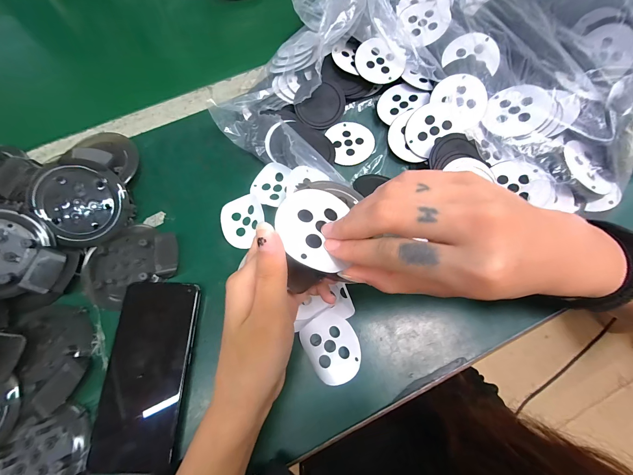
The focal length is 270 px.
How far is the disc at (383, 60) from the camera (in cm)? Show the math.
Edge pixels: (354, 61), (405, 61)
Actual size ≈ 6.3 cm
Size in pixels = 405 - 354 = 51 px
Depth = focal length · actual size / size in pixels = 270 · 6.3 / 51 = 33.4 cm
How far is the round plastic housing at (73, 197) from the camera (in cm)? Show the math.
Edge pixels: (26, 204), (132, 204)
Actual size ≈ 11.2 cm
Size in pixels = 132 - 26 = 106 px
Depth = focal length · actual size / size in pixels = 270 · 11.2 / 106 = 28.5 cm
